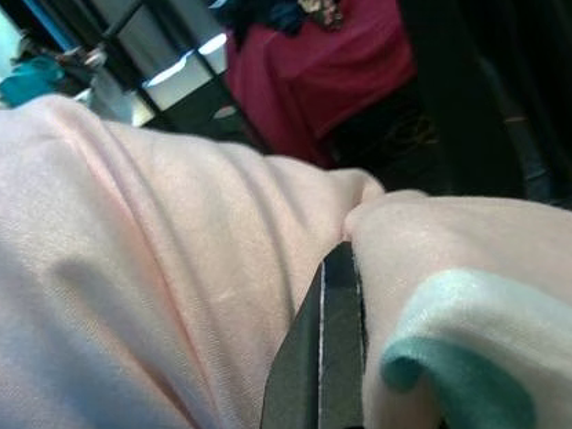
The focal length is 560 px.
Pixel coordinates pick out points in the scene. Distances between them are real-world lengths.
What is the distance between the spot at pixel [546, 31] and the spot at pixel [91, 217], measured point to point?
63.5 cm
Compared with the spot at pixel [19, 305], is the spot at pixel [546, 31] farther from the camera? (yes/no)
Yes
What's the camera depth reading for the spot at pixel [91, 217]?
10.1 cm
Which object has the greater depth, the spot at pixel [192, 320] or the spot at pixel [163, 174]?
The spot at pixel [163, 174]
